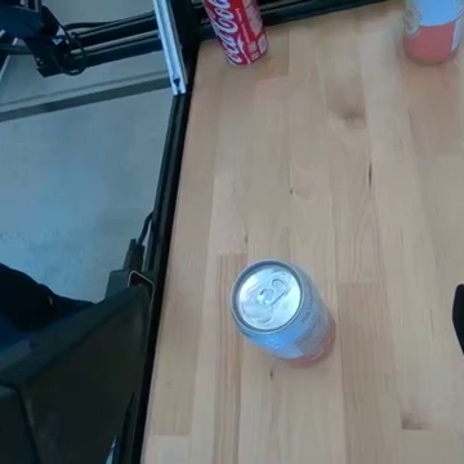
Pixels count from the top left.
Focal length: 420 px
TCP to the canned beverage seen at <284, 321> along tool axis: 15.2 centimetres
